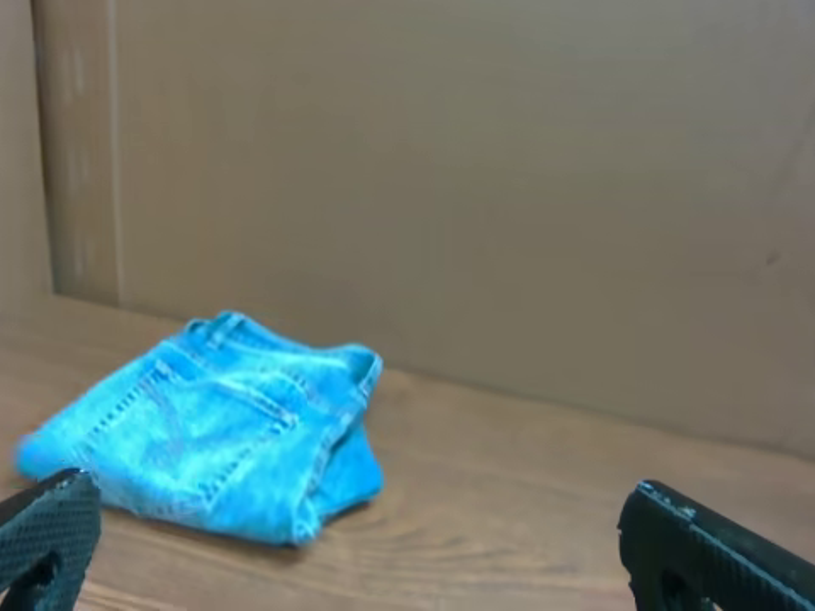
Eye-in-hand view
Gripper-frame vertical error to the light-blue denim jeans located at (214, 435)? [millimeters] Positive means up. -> -206
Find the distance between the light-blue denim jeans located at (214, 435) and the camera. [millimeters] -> 429
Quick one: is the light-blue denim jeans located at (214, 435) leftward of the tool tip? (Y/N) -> Y
